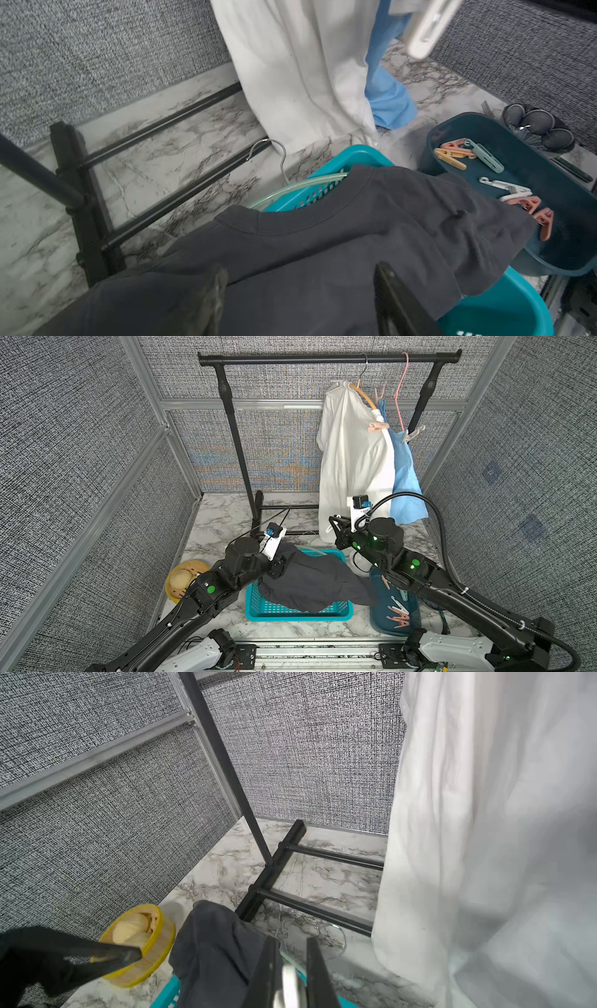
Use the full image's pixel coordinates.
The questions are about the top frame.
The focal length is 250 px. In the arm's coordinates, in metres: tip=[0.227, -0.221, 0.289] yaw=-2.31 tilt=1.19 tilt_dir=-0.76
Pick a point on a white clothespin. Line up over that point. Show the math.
White clothespin: at (431, 17)
Going straight down, the gripper lands at: (284, 325)
Offset right in the picture ~ 0.073 m
Offset up in the picture ~ 0.110 m
Picture right, in the arm's axes = (cos(yaw), sin(yaw)) = (cos(-2.31), sin(-2.31)) = (-0.674, -0.739)
Picture up, in the arm's axes = (-sin(yaw), cos(yaw)) = (0.739, -0.674)
Move = offset right * picture right + offset up * picture up = 0.073 * (-0.674, -0.739) + 0.110 * (0.739, -0.674) = (0.032, -0.128) m
Goal = tip + move = (0.227, -0.221) + (0.032, -0.128) = (0.259, -0.349) m
Length of the move = sqrt(0.032**2 + (-0.128)**2) = 0.132 m
Lined up to begin with (within 0.02 m)? 0.132 >= 0.02, so no
